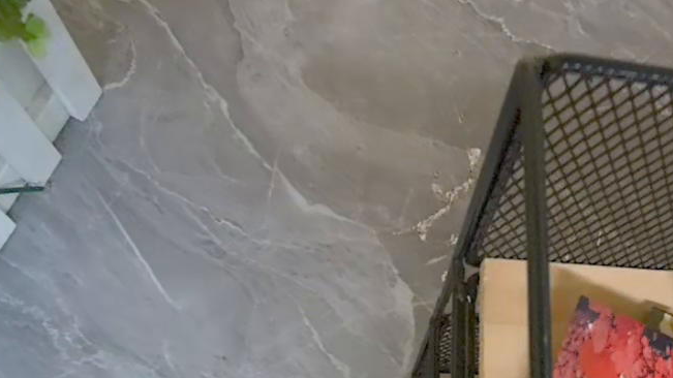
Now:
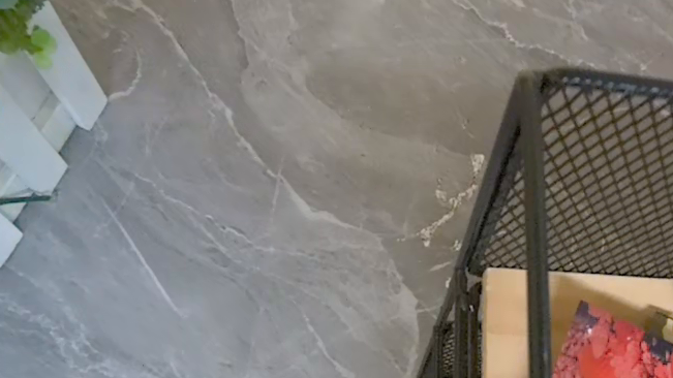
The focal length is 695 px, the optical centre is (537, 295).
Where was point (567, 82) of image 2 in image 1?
[567, 68]
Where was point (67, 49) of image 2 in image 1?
[62, 38]
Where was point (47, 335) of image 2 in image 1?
[40, 326]
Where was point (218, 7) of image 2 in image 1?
out of view
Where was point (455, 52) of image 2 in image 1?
[452, 45]
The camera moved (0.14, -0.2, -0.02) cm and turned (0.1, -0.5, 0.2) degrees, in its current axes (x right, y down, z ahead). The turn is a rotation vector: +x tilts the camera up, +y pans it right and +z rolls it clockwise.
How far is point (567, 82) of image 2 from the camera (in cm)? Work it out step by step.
Same point in image 1: (567, 68)
Lens distortion: small, but non-square pixels can throw off triangulation
Estimated depth ≈ 12.8 cm
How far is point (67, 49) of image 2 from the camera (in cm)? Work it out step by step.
Same point in image 1: (62, 38)
Lens distortion: small, but non-square pixels can throw off triangulation
Estimated depth ≈ 30.5 cm
